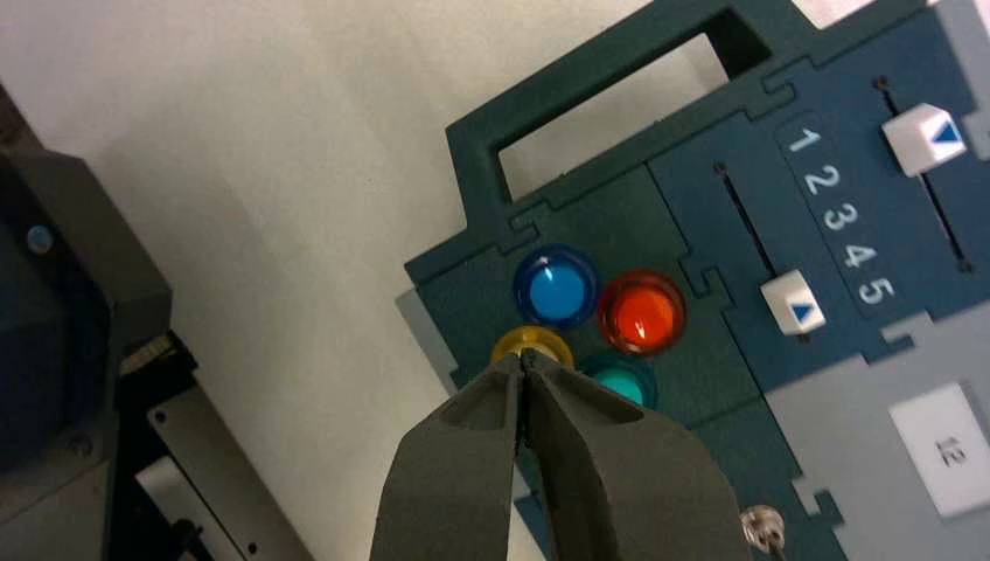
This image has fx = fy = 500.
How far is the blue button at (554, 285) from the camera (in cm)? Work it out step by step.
True size ≈ 3.2 cm
Edge pixels: (513, 281), (597, 291)
Size in the image = √((597 − 513)² + (291 − 281)²) = 85 px
Depth = focal length × true size ÷ size in the image = 500 × 3.2 ÷ 85 = 18.8 cm
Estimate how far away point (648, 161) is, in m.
0.185
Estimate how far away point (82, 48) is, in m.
0.291
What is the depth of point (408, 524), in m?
0.069
